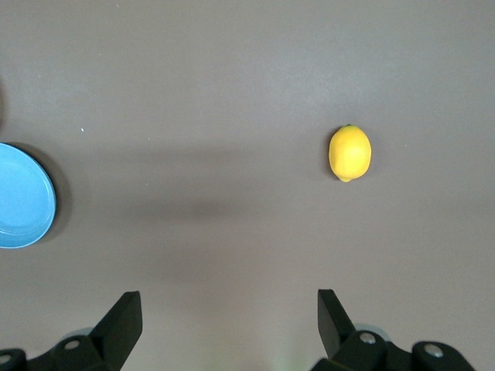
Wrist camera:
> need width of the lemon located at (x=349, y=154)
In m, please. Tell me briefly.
Close to 0.06 meters.
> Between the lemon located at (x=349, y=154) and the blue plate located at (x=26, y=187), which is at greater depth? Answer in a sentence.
The blue plate is farther.
